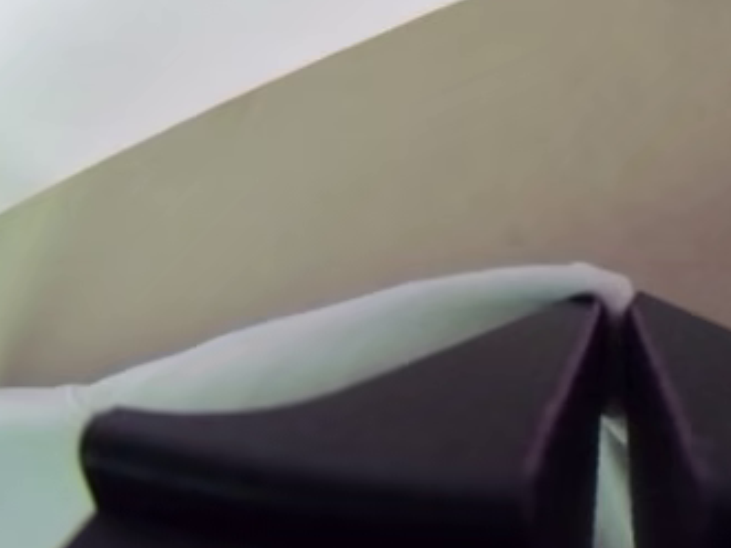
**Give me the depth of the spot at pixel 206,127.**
around 19.0 in

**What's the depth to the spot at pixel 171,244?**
around 17.4 in

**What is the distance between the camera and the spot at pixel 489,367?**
around 2.9 in

